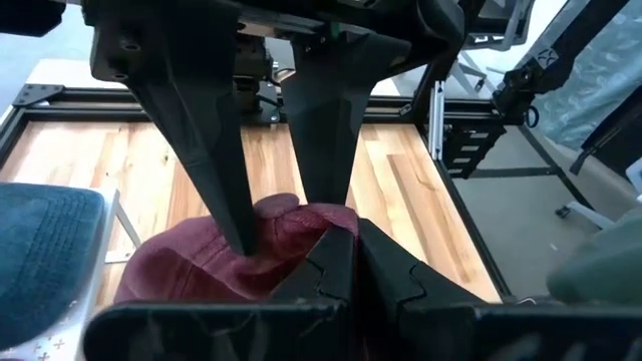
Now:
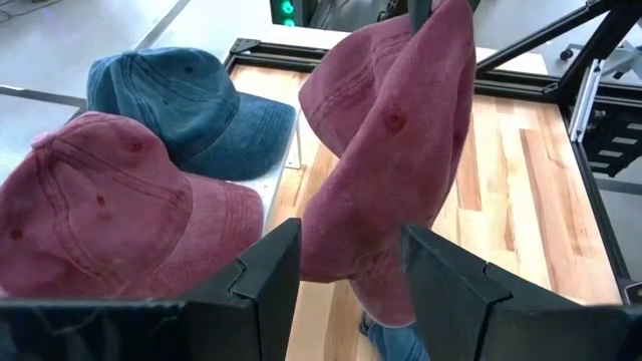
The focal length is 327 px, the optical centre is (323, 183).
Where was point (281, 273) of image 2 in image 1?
on the gripper
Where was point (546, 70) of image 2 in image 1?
[397, 91]
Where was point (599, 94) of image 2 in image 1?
[446, 111]
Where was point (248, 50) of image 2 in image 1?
[45, 101]
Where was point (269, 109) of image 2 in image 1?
[52, 213]
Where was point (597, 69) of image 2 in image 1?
[440, 90]
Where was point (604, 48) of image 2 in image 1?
[442, 69]
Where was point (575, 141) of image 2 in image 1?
[436, 160]
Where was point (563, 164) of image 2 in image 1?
[432, 187]
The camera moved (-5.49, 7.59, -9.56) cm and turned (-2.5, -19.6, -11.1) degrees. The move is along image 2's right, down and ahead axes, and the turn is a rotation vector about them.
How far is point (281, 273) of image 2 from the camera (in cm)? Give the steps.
In image 1: it moves with the camera, so can't triangulate
Depth by eye ≈ 7.5 cm
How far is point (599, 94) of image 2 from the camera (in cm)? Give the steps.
In image 1: (446, 111)
Lens distortion: small
With the camera's turn undone = (446, 111) rotated by (2.5, 19.6, 11.1) degrees = (619, 121)
Shift in y = 121 - 94 = 27 px
Pixels from centre = 121 - 183 = -62 px
Depth = (focal length × move down - pixels from centre × move ahead) / shift = (327 × 7.59 - (-62) × (-9.56)) / 27 = (2481.93 - 592.72) / 27 = 1889.21 / 27 = 70.0 cm
